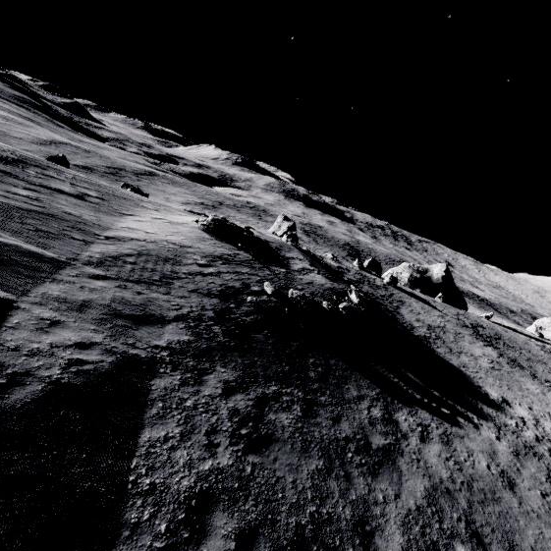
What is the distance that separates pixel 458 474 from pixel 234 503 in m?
9.18

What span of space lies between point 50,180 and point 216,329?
1535 centimetres

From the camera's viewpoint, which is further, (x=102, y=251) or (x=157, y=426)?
(x=102, y=251)

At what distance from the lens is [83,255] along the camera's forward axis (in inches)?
508

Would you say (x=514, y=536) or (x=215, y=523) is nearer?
(x=215, y=523)

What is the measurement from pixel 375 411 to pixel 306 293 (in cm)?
829

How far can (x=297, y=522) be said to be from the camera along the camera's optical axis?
267 inches

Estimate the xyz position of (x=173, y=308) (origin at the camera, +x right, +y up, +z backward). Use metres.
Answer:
(-4.05, -1.33, -12.60)

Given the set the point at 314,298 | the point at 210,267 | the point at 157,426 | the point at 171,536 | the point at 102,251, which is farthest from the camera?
the point at 314,298

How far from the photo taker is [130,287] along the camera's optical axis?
12438 millimetres

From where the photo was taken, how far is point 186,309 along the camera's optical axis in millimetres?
12937

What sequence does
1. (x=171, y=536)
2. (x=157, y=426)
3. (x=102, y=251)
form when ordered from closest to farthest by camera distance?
(x=171, y=536) → (x=157, y=426) → (x=102, y=251)

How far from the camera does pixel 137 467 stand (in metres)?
6.14

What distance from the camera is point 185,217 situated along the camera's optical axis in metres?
25.9

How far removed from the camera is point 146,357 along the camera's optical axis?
928 centimetres

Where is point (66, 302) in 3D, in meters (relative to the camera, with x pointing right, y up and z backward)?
(-6.28, -0.80, -9.56)

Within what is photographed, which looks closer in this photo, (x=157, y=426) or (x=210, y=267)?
(x=157, y=426)

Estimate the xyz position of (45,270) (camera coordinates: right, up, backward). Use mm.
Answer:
(-7622, 165, -10552)

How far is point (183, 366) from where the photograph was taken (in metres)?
9.75

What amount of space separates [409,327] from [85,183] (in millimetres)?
27017

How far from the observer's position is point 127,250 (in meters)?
14.8

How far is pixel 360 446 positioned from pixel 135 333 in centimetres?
820

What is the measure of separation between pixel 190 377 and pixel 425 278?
5356 cm
